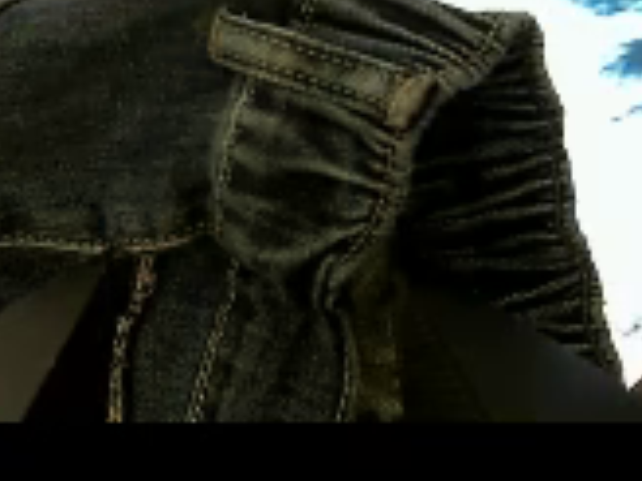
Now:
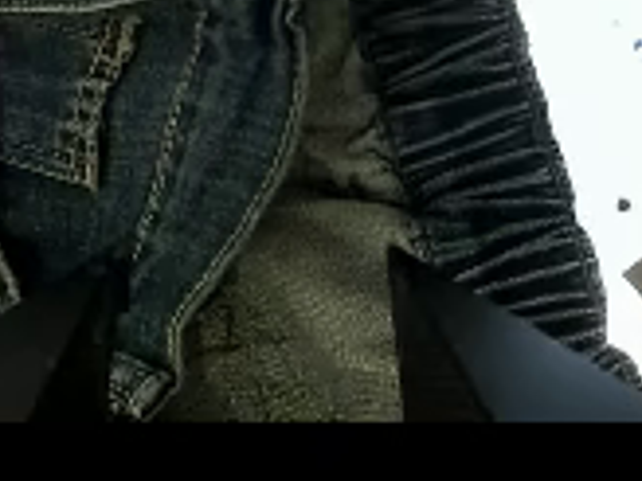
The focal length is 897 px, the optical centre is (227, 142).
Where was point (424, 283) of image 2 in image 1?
on the gripper
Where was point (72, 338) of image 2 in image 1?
on the gripper
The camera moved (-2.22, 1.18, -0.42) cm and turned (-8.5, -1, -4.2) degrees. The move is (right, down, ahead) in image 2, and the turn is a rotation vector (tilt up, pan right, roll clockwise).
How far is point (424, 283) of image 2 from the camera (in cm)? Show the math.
In image 1: it moves with the camera, so can't triangulate
Estimated depth: about 17.2 cm
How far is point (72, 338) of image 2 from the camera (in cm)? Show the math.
In image 1: it moves with the camera, so can't triangulate
Estimated depth: about 15.2 cm
